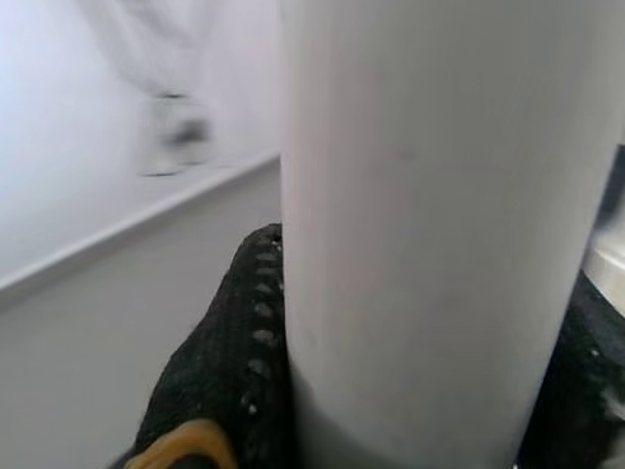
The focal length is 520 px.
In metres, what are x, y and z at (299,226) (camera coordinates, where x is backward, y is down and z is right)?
(-0.056, -0.001, -0.001)

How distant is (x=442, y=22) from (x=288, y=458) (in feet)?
0.171

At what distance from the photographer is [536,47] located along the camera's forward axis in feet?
0.155

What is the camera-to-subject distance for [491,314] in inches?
2.06

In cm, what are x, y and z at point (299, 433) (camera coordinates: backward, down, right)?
(-6.6, 2.5, -0.1)

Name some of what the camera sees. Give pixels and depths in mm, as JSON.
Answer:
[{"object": "white tube", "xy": [467, 195], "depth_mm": 53}]

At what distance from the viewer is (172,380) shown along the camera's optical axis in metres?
0.059

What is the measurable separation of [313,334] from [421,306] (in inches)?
0.51

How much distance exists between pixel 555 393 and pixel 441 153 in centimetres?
3.3

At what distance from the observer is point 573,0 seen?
0.045 m

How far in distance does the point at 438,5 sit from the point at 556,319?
3.6 cm

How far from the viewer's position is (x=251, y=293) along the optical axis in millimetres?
68

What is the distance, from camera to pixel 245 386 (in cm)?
5.8

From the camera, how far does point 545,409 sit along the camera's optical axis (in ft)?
0.205

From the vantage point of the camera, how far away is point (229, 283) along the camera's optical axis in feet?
0.235
